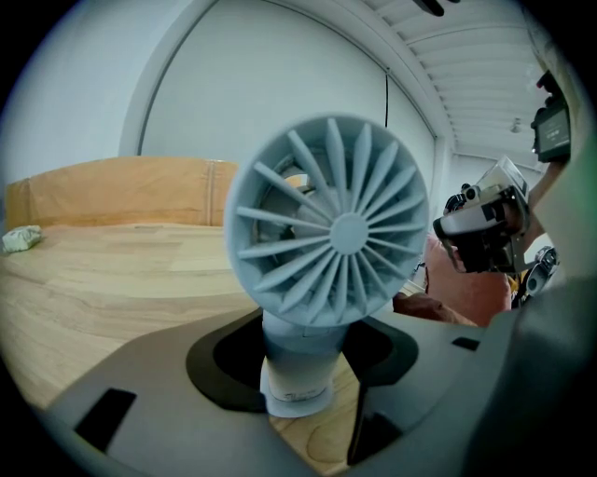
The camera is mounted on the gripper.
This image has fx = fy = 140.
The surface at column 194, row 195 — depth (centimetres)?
47.0 centimetres

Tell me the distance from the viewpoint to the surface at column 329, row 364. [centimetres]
6.8 centimetres

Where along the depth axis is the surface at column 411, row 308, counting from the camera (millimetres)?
173 millimetres

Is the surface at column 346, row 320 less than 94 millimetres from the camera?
Yes

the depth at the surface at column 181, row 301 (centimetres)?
16.0 centimetres

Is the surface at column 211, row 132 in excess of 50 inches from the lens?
No

